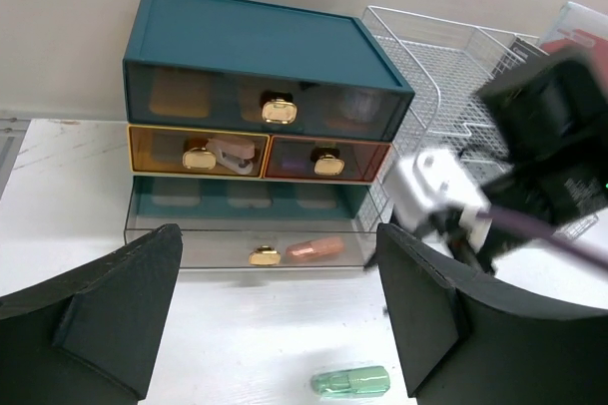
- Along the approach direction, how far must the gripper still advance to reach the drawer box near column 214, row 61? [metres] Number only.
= 0.283
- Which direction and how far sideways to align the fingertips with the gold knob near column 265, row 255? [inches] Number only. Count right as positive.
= -1.0
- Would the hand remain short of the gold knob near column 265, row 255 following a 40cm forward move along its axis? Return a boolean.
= False
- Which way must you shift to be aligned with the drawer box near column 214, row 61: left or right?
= left
